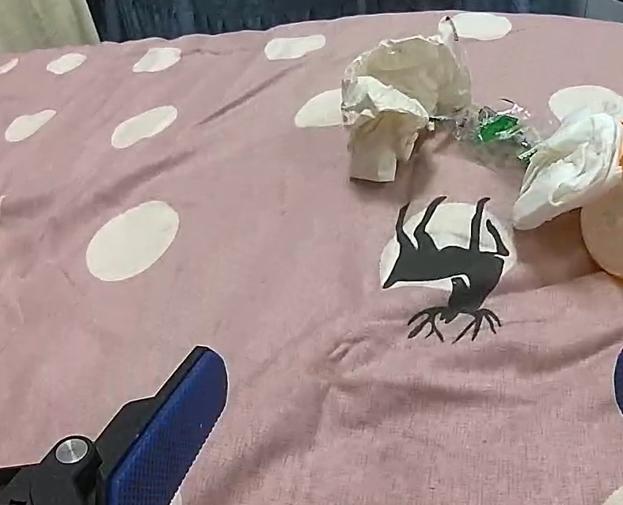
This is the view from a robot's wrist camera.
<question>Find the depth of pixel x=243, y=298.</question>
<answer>245 mm or so.</answer>
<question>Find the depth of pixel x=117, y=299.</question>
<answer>265 mm or so.</answer>
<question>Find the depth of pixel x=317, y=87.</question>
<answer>404 mm or so.</answer>
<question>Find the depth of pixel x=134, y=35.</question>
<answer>1573 mm or so.</answer>
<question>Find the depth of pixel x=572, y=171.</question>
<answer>179 mm or so.</answer>
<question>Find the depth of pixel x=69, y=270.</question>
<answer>291 mm or so.</answer>
